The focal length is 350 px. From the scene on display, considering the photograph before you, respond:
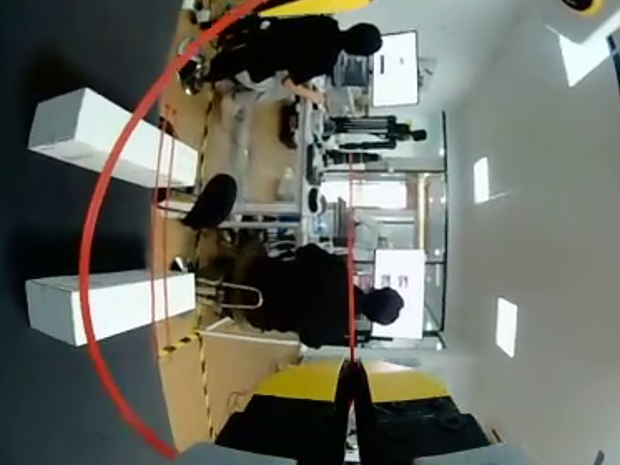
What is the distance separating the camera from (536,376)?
8.046 feet

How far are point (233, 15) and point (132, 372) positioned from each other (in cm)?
62.2

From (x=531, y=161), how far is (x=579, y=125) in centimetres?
94.6

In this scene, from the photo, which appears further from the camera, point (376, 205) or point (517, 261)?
point (376, 205)

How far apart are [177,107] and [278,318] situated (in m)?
1.350

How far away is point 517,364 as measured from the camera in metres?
2.894

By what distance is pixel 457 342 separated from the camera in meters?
4.947

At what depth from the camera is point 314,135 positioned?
6.824 feet

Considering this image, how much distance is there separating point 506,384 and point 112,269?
153.25 inches

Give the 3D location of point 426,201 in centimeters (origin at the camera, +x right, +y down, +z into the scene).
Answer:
(189.3, -49.4, 548.8)

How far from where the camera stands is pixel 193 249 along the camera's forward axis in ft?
7.215

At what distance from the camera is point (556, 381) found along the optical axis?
2.078 meters

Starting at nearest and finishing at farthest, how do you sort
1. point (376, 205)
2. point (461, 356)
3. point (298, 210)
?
point (298, 210), point (461, 356), point (376, 205)

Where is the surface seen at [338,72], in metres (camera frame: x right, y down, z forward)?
(0.187, -1.177, 2.385)

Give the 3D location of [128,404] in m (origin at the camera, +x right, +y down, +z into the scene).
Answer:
(-0.336, 0.312, 0.520)

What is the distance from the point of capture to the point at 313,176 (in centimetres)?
204.1

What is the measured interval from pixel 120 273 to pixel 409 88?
90.54 inches

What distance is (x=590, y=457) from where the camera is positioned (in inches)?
53.18

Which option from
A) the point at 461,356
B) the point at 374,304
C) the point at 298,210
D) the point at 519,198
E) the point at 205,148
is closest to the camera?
the point at 374,304

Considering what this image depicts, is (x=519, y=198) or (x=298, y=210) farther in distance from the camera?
(x=519, y=198)

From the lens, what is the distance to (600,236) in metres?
1.670

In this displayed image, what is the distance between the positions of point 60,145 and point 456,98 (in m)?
5.925
